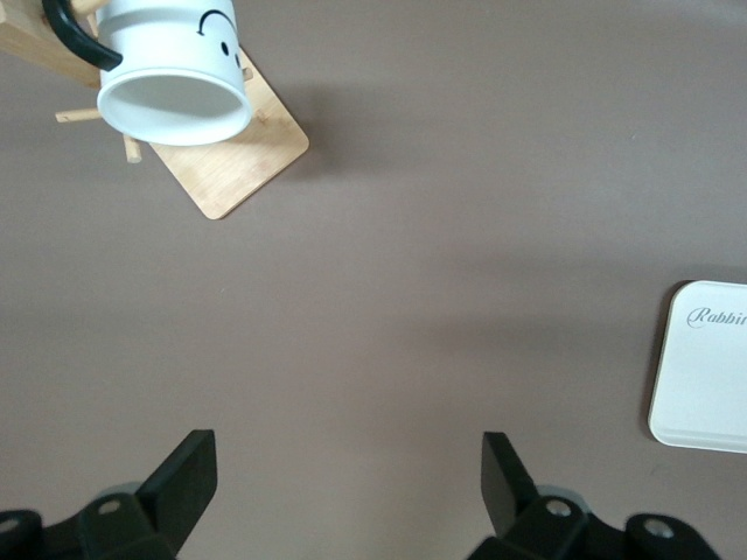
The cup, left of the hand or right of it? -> left
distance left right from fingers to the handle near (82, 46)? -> left by 15.0 cm
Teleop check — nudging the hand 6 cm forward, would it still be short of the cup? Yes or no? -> yes
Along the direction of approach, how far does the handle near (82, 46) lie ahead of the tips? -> 9.5 cm
